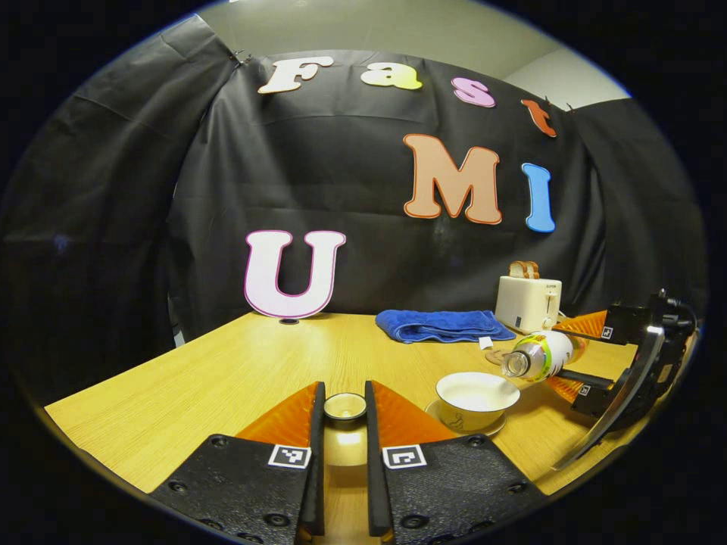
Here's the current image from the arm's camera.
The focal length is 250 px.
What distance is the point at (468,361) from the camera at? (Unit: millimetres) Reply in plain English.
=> The distance from the camera to the point at (468,361) is 373 mm.
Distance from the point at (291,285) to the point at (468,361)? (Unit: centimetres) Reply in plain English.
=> The estimated distance from the point at (291,285) to the point at (468,361) is 52.8 cm.
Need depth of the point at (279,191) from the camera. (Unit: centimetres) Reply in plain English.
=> Seen from the camera, the point at (279,191) lies at a depth of 66.4 cm.
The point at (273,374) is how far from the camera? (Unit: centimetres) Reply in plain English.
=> Measured from the camera, the point at (273,374) is 28.5 cm away.
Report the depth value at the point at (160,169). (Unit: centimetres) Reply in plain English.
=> The distance between the lens and the point at (160,169) is 43.8 cm.
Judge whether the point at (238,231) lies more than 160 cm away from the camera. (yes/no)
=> No.
